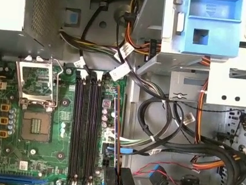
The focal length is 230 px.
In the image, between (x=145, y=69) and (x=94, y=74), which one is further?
(x=94, y=74)

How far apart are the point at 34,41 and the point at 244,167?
261 mm

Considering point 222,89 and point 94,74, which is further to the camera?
point 94,74

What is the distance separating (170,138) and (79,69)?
0.15 m

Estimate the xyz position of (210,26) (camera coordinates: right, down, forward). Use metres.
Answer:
(0.061, -0.046, 0.168)

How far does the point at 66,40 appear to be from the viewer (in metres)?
0.30

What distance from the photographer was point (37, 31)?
0.669 ft

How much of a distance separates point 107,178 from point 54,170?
0.20 m

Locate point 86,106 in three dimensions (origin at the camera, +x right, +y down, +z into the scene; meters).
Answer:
(-0.050, 0.019, 0.309)

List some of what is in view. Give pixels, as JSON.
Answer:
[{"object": "ram", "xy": [117, 131]}]

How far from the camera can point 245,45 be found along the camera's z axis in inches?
7.13

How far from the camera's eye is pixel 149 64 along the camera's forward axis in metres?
0.21

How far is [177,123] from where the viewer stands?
1.030 ft

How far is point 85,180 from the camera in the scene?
1.003 ft

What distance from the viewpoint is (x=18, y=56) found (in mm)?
309

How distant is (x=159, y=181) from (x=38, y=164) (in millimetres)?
167

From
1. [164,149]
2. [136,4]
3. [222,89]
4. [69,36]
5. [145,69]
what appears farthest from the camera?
[164,149]

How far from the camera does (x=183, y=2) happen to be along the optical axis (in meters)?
0.17
